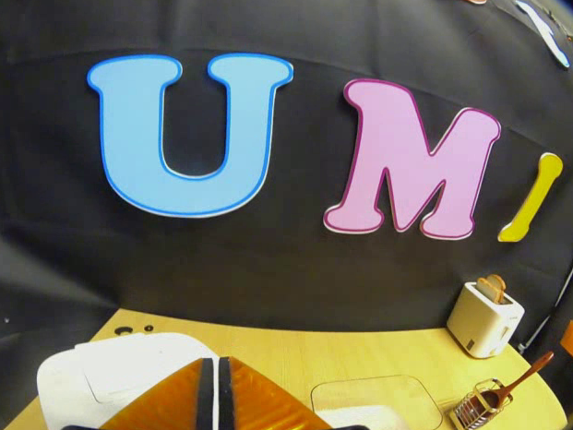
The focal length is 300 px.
The camera sees the spot at <226, 334> at a depth of 653 millimetres.
The spot at <158, 41> lies at roughly 368 millimetres from the camera.
The distance between the lens and the spot at <2, 334> is 419 millimetres.
The z-distance from the camera to the spot at <327, 123> is 458 millimetres.
Comparing how far the spot at <54, 263> and the spot at <222, 131> are from the camera, the farther is the spot at <54, 263>.
